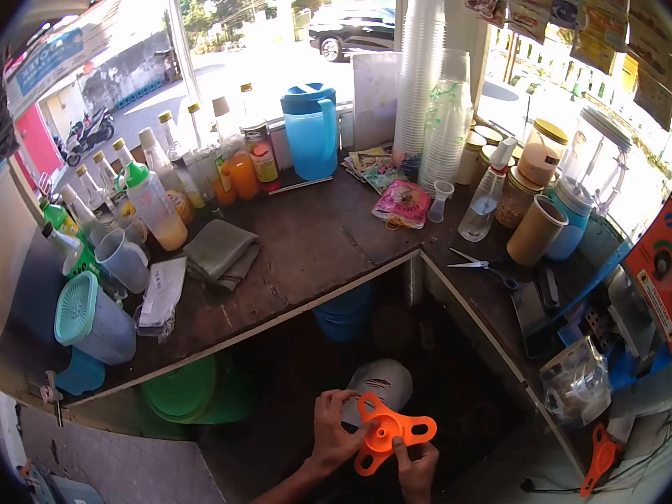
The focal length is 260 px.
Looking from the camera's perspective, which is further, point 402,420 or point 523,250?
point 523,250

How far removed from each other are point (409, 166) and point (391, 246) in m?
0.234

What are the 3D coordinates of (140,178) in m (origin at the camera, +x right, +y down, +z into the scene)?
(-0.397, -0.149, 0.399)

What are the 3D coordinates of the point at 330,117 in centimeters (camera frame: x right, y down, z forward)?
(-1.2, -26.8, 47.0)

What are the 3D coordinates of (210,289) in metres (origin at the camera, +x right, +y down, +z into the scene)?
(-0.248, 0.074, 0.465)

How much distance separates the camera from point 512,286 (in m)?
0.406

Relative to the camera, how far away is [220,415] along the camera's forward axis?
2.525ft

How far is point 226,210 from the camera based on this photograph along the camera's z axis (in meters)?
0.618

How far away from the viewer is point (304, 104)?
476mm

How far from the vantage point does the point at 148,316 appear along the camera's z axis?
41.9 cm

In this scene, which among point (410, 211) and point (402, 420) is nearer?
point (402, 420)

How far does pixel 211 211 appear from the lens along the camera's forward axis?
59.2 centimetres

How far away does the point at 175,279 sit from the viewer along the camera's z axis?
48.9cm

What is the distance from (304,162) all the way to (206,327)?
17.33 inches

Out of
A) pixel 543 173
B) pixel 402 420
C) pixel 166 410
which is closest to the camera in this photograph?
pixel 402 420

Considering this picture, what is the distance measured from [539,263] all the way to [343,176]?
0.515m

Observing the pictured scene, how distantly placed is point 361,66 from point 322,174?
298 millimetres

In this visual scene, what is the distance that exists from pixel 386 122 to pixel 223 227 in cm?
53.4

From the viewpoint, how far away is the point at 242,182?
1.964 ft

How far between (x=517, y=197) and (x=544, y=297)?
266mm

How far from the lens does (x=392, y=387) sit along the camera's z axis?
0.484 metres

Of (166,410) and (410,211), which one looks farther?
(166,410)

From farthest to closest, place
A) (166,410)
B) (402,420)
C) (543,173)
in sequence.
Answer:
(166,410), (543,173), (402,420)
